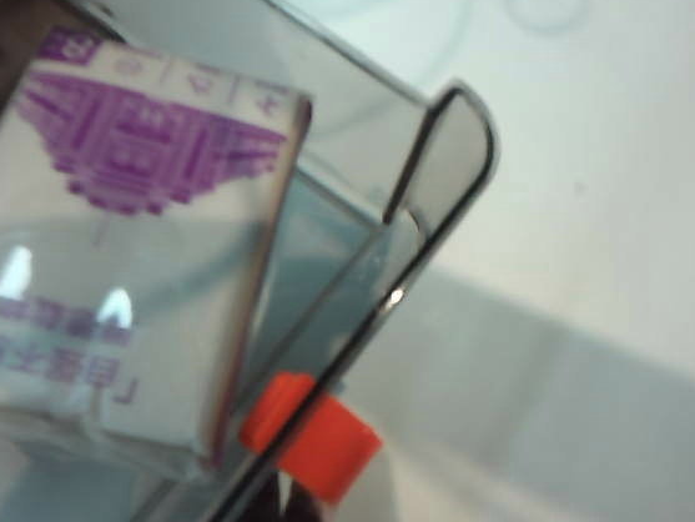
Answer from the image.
Give me the depth of the spot at [529, 128]. (Unit: cm) Use a full sentence.
The spot at [529, 128] appears at a camera distance of 24.3 centimeters.
What depth would a depth sensor at the camera report for the spot at [669, 502] in cm? Use a full sentence.
The spot at [669, 502] is at a depth of 18.1 centimeters.
Is the spot at [378, 33] at a shallower depth than the spot at [369, 470]? True or false?
False.
What's the distance from my viewpoint to the spot at [655, 490] in cm? Use a full sentence.
Seen from the camera, the spot at [655, 490] lies at a depth of 18.2 centimeters.
Between the spot at [529, 128] and the spot at [134, 482], how far is it in cm? Use a full sentence.
Between the spot at [134, 482] and the spot at [529, 128], the distance is 20.0 centimeters.
